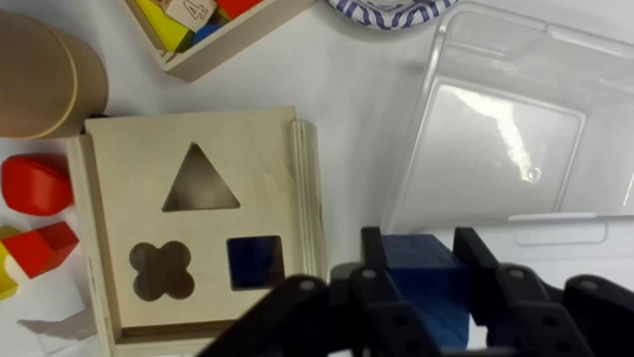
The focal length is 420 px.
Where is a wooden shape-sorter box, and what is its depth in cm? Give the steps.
Pixel: (198, 123)
Edges: (81, 242), (322, 222)
Size in the image = √((322 - 81)² + (242 - 222)²) = 242 px
Physical size ≈ 14.5 cm
Distance = focal length × physical size / size in the image = 420 × 14.5 / 242 = 25.2 cm
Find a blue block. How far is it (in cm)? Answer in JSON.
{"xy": [428, 287], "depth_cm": 14.6}
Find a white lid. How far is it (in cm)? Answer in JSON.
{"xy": [613, 254], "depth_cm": 26.3}
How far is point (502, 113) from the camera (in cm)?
38.6
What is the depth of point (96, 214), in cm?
25.4
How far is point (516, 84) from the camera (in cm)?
37.7
